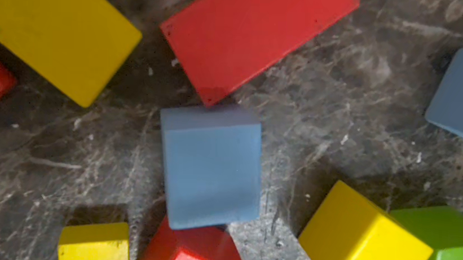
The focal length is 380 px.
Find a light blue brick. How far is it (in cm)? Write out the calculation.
Position in the image: (209, 137)
Opposite edges: (164, 169), (260, 163)
Size in pixels = √((260 - 164)² + (169 - 163)²) = 96 px
Real size ≈ 3.0 cm
Distance from the camera = focal length · real size / size in pixels = 380 · 3.0 / 96 = 11.9 cm
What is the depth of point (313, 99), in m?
0.15
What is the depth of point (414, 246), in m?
0.14
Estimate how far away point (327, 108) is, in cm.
14.9
